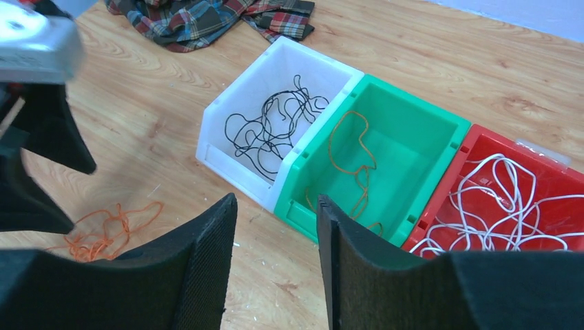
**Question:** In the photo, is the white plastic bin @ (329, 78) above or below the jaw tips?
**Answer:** Above

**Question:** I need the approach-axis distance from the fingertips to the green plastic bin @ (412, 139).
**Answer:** 16.7 cm

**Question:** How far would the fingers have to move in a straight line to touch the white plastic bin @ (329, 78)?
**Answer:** 24.7 cm

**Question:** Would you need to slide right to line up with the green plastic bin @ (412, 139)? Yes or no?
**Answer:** Yes

